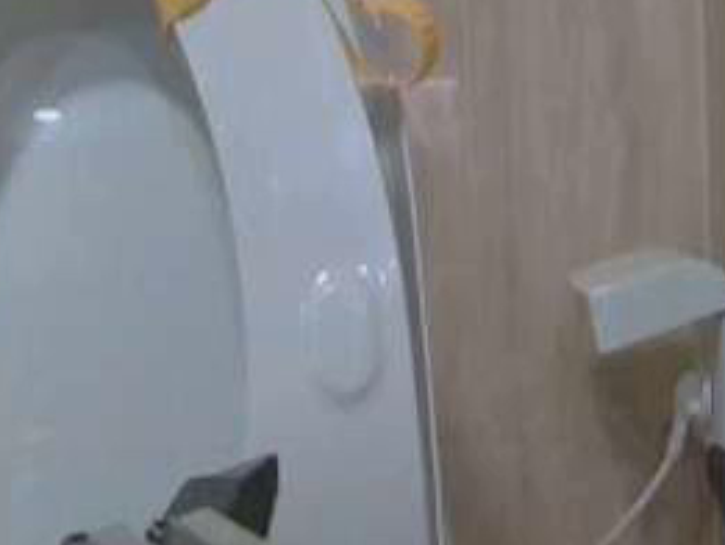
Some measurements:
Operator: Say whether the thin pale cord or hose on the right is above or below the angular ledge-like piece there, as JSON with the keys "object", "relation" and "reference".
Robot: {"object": "thin pale cord or hose", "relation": "below", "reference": "angular ledge-like piece"}
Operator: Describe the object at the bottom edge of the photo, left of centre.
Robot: It is part of a gripper, with a dark, angular finger.
Operator: So how far away from us is the point at (398, 510) in this picture?
Robot: 15.7 in.
Operator: Could you work out the distance between the point at (123, 101) and the point at (12, 332)?
Robot: 4.4 in.
Operator: Taking 11 in as the threshold, is the point at (690, 513) beyond it from the camera?
Robot: Yes.
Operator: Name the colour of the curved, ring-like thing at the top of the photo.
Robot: Yellow-orange
Operator: What's the depth of the point at (12, 332) in this frame?
Robot: 20.0 in.
